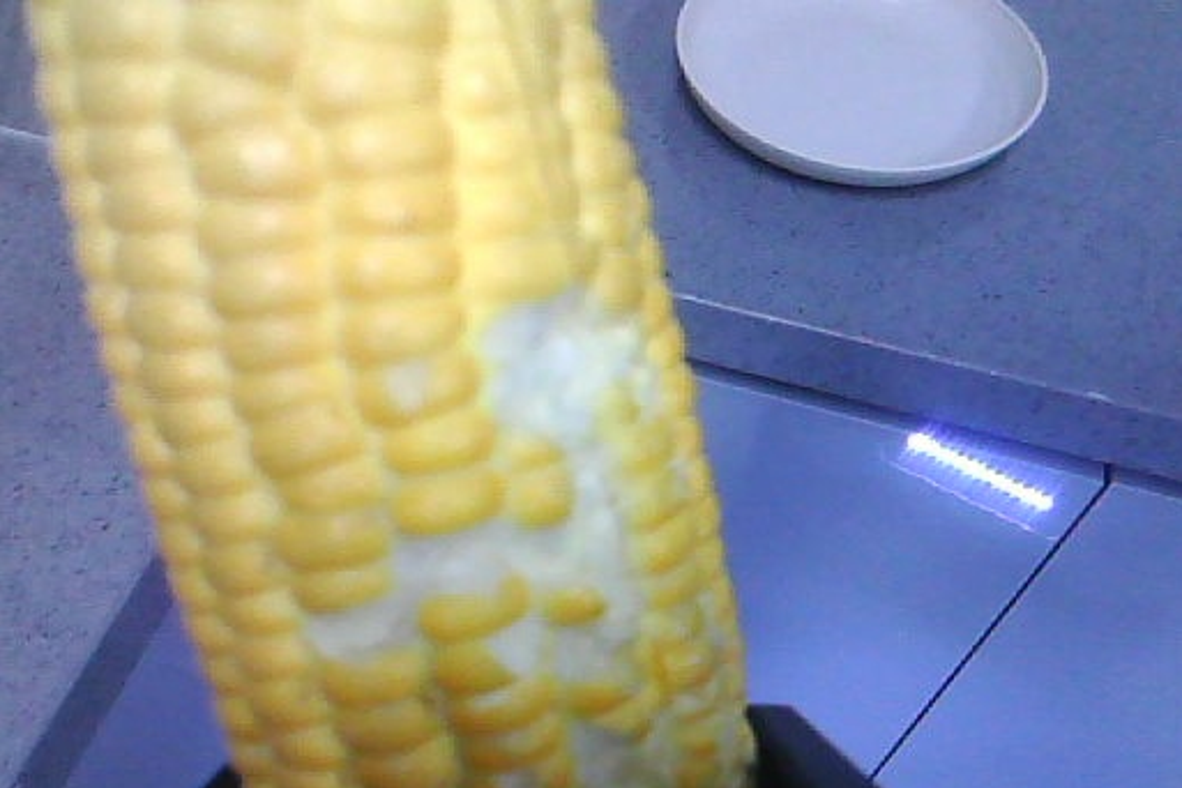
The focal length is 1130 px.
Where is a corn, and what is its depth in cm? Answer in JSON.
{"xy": [372, 259], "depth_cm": 7.5}
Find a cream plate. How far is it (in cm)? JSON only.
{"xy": [888, 93], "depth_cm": 63.6}
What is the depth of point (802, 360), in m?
0.562
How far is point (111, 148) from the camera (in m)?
0.075
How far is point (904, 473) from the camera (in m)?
0.612
